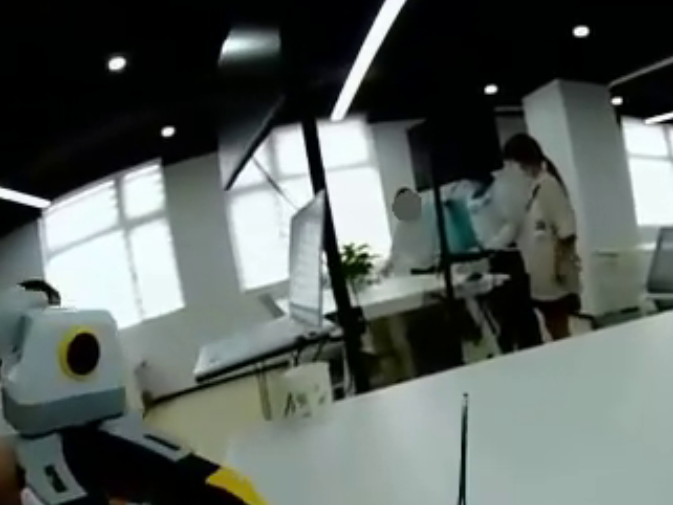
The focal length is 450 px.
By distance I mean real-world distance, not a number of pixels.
Measured point to point, pixel x=246, y=292 and pixel x=181, y=317 are 71 cm apart.
Pixel x=185, y=302 lies at roughly 423 cm from the camera.
Given pixel x=604, y=441 and pixel x=181, y=317, the farther one from the lens is pixel x=181, y=317.
The distance between the camera and pixel x=246, y=292 comes out to 429 cm.
Pixel x=374, y=160 appears at a camera distance of 449 cm.
Relative to the camera, pixel x=78, y=265 sits at a depth of 411 cm.
As far as I can tell, pixel x=133, y=321 is 416 cm from the camera.
